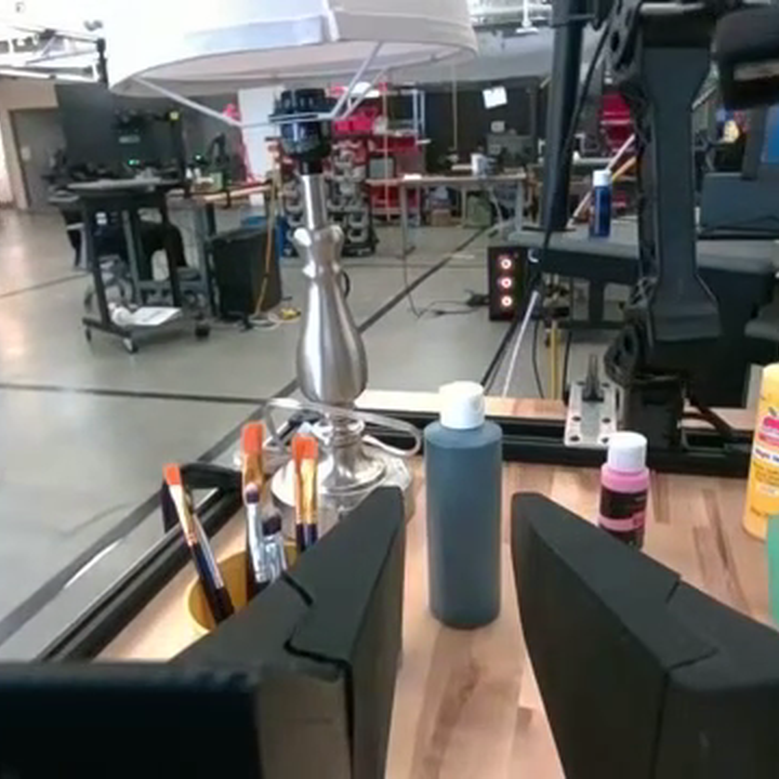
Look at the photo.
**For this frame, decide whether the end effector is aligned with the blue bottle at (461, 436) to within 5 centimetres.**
No

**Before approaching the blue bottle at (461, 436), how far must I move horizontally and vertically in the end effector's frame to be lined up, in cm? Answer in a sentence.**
It's 3.0 centimetres right and 11.3 centimetres down in the gripper's frame.

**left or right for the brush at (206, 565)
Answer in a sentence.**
From the hand's current position, the brush at (206, 565) is to the left.

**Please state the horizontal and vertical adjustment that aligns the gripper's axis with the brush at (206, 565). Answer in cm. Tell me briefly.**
You'd move 10.5 centimetres left and 14.4 centimetres down.

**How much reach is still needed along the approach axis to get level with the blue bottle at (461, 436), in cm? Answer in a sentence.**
The forward distance from the fingertips along the gripper's axis to the blue bottle at (461, 436) is 29.7 centimetres.

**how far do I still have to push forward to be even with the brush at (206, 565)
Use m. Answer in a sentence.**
The forward distance from the fingertips along the gripper's axis to the brush at (206, 565) is 0.204 metres.

